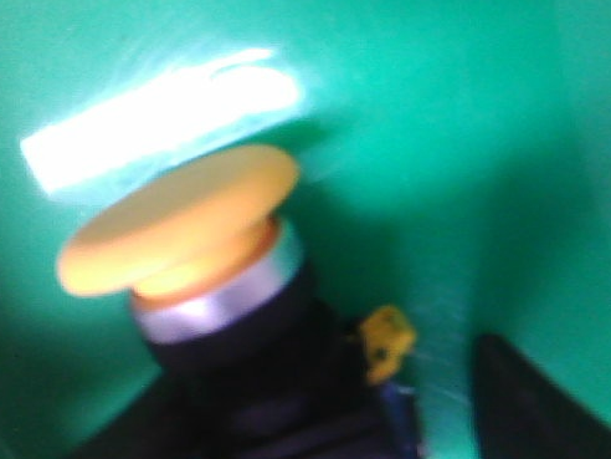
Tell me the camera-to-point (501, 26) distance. 10.4 centimeters
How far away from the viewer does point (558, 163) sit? 11.1 centimeters
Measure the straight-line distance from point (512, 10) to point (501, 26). 0.3 centimeters
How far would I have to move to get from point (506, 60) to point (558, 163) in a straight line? 2.1 centimeters
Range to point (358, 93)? 10.9 centimeters
